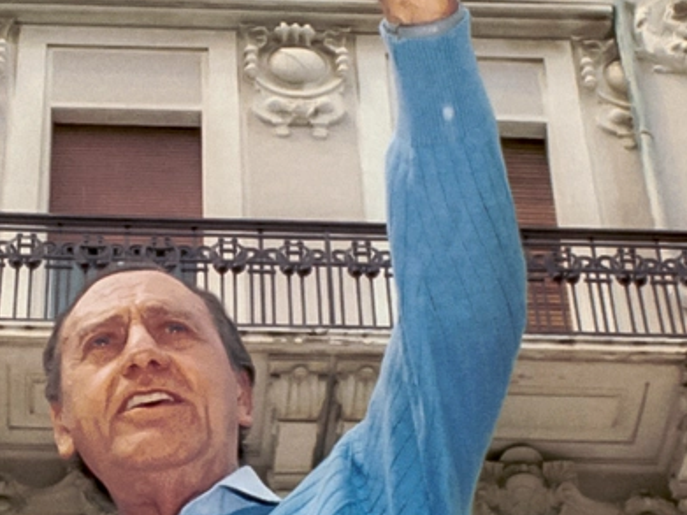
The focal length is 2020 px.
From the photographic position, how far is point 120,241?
11.1 m

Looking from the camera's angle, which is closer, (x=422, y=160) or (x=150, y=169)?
(x=422, y=160)

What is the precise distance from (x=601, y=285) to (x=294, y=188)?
6.35ft

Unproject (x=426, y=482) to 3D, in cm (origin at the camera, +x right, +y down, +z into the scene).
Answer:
(13, 36, 325)

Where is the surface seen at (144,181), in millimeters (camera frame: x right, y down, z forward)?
(-1205, -457, 12212)

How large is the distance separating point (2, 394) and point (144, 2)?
3.50 meters

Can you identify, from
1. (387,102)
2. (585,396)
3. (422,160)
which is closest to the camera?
(422,160)

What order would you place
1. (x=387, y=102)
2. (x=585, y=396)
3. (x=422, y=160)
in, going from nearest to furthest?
(x=422, y=160), (x=585, y=396), (x=387, y=102)

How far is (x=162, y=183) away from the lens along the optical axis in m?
12.2

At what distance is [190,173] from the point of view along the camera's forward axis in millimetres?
12270

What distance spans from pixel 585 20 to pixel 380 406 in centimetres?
997

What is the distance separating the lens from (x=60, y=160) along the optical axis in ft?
40.1

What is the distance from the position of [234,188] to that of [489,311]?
8.84 metres

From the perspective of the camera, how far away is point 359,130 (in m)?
12.3

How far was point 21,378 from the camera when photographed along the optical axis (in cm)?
1005

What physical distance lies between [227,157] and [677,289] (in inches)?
111

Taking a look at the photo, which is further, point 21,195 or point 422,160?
point 21,195

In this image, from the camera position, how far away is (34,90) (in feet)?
40.3

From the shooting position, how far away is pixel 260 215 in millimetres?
11820

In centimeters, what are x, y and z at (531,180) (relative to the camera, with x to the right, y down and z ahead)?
(114, -47, 1242)

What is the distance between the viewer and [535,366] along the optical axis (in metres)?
10.3

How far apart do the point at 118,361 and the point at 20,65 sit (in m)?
9.13
